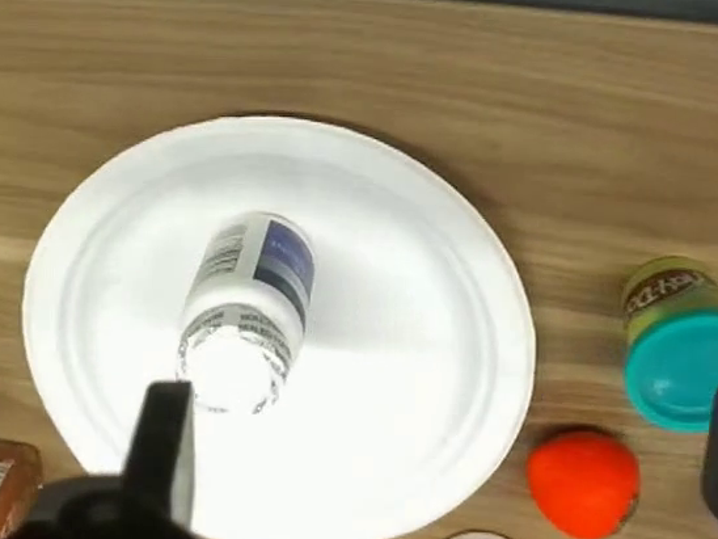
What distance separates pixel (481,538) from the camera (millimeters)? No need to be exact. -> 468
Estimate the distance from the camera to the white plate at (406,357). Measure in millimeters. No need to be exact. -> 424
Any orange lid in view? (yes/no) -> no
